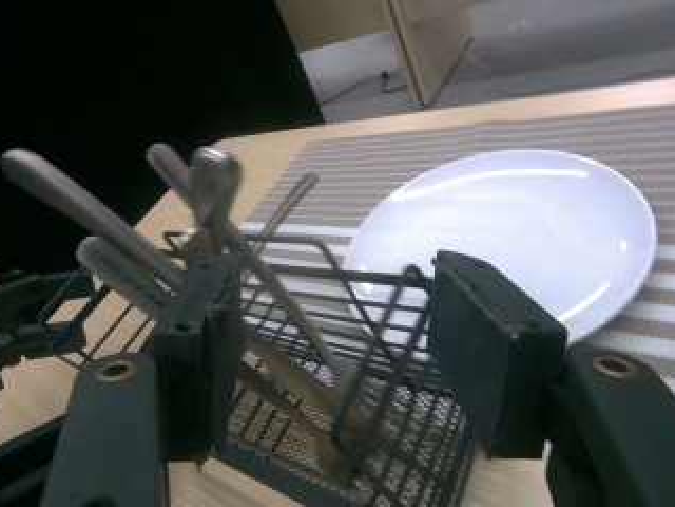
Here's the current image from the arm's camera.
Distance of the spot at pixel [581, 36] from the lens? roughly 175.9 cm
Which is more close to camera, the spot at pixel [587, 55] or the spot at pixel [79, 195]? the spot at pixel [79, 195]
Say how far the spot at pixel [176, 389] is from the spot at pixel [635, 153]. roughly 38.6 cm
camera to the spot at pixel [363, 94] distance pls roughly 215.9 cm
